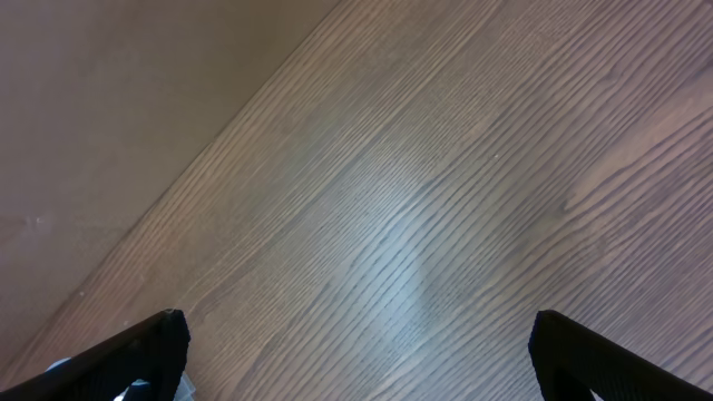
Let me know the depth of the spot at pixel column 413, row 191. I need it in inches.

16.7 in

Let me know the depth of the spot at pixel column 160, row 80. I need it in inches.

15.3 in

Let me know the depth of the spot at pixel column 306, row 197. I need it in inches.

18.0 in

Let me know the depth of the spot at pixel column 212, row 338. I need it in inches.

18.2 in

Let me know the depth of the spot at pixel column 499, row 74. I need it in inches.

16.5 in

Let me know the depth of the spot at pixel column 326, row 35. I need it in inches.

19.0 in

